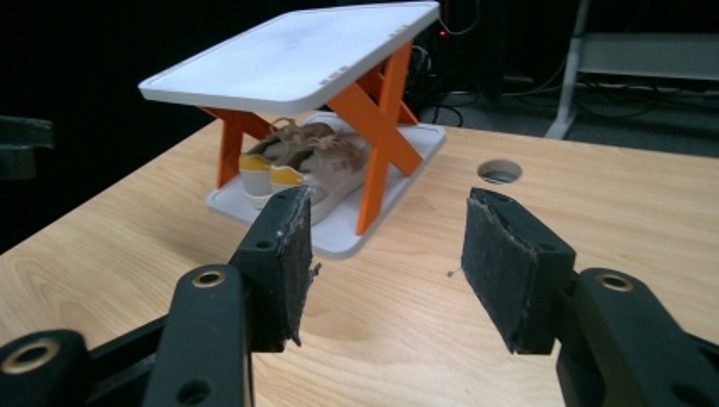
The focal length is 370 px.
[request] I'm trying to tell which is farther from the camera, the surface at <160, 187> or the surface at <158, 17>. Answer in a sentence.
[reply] That would be the surface at <158, 17>.
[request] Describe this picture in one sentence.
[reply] An open black gripper faces a wooden tabletop where a pair of beige shoes sits on the lower shelf of a small white rack with orange crossed legs.
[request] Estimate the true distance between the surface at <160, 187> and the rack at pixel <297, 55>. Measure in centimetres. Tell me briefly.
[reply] 32.9cm or so.
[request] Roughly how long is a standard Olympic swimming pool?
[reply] 50 metres
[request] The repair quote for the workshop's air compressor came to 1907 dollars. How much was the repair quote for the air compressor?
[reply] 1907 dollars
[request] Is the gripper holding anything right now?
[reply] No, its jaws are open with nothing between them.
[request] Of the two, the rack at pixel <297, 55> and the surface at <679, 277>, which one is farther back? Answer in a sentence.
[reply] The rack at pixel <297, 55> is the farther one.
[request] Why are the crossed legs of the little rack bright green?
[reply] They aren't green; the crossed legs are orange.
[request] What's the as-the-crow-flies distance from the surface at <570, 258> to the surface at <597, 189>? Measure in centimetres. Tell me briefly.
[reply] Around 37.2cm, point to point.
